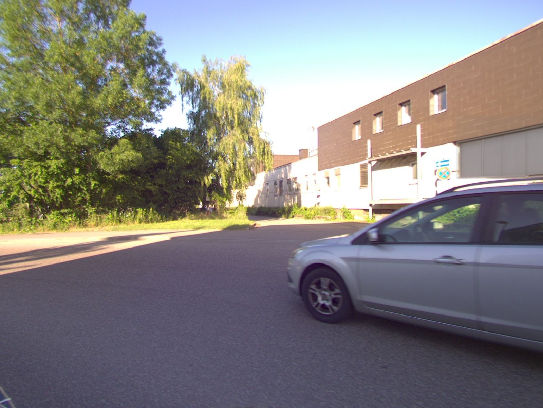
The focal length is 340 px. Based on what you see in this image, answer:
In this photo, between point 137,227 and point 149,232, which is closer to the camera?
point 149,232

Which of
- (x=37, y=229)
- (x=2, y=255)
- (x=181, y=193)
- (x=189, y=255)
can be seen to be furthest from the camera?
(x=181, y=193)

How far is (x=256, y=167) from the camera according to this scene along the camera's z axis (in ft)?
83.4

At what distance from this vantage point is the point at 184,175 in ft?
73.7

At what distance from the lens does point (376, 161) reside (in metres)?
21.7

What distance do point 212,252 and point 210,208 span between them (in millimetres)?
15877

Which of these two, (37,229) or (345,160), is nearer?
(37,229)

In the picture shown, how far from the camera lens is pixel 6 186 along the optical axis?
52.4ft

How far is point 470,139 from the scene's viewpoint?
16240mm

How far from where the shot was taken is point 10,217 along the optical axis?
16.8 m

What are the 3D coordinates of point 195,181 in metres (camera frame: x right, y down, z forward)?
(-5.37, -1.57, 23.45)

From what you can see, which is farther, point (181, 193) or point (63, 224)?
point (181, 193)

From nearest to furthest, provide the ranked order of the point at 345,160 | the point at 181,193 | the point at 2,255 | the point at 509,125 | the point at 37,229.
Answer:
1. the point at 2,255
2. the point at 509,125
3. the point at 37,229
4. the point at 181,193
5. the point at 345,160

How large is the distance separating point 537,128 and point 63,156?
65.3ft

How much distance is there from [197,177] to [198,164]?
4.55 ft

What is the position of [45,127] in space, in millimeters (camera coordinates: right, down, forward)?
(-10606, -3479, 15105)

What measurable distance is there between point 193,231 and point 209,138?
9222 mm

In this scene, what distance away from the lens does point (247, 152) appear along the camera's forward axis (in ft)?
77.3

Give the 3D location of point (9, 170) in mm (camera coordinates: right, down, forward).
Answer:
(-12957, -1597, 15804)

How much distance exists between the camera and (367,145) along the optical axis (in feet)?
71.6

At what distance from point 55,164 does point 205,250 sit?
11.2 meters

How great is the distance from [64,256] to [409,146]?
1744 centimetres

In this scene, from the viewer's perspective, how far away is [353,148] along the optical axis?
24.4 metres
